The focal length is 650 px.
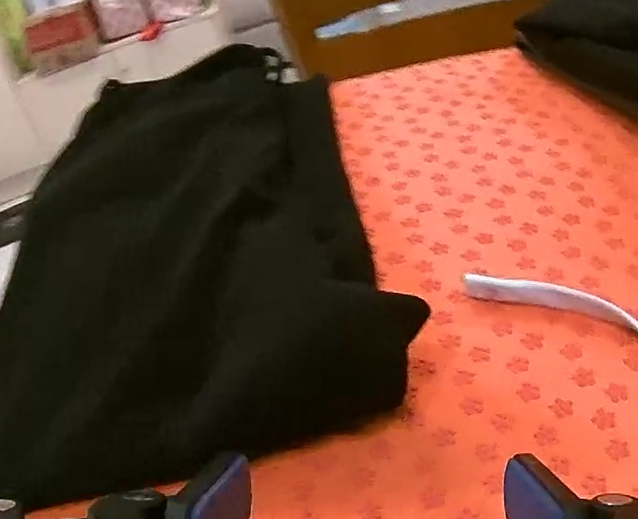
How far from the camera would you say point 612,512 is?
8.4 centimetres

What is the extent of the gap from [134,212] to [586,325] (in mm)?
257

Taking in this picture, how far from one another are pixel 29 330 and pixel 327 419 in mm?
173

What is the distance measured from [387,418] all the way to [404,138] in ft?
0.783

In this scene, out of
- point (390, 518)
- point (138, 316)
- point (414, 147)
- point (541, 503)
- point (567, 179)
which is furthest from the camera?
point (414, 147)

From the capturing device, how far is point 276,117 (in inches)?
16.91

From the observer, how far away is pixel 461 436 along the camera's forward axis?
0.265 metres

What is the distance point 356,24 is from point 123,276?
0.459m

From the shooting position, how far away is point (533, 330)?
296mm

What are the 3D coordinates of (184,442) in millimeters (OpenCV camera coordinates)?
(-58, 76, 266)

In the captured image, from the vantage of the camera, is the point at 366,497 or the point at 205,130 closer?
the point at 366,497

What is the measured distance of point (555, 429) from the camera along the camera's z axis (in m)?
0.253

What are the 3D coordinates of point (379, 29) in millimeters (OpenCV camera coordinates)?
(61, -250, 681)

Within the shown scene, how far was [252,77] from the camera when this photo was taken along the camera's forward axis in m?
0.468

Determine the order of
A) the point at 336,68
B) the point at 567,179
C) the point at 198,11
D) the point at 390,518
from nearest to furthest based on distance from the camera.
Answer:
the point at 390,518, the point at 567,179, the point at 336,68, the point at 198,11

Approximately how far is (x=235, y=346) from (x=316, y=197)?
11.4 cm

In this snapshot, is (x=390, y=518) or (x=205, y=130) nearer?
(x=390, y=518)

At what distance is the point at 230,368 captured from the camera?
278mm

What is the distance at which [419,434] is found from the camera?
0.888ft

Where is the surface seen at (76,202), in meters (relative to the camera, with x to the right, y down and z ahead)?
(-0.152, -0.037, 0.392)

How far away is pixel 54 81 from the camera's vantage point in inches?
82.17

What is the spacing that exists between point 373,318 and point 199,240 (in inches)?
4.37

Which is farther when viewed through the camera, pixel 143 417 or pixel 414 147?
pixel 414 147
